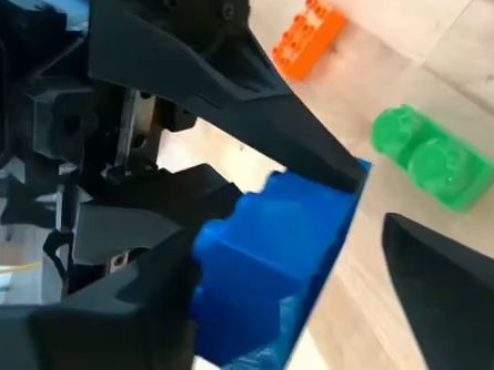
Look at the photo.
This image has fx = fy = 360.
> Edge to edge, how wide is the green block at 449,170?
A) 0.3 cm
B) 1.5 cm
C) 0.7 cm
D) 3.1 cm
D) 3.1 cm
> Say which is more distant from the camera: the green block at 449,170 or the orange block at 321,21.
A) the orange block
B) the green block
A) the orange block
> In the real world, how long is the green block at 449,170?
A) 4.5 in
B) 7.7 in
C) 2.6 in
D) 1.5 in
C) 2.6 in
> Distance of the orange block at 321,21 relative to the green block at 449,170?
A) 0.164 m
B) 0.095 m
A) 0.164 m
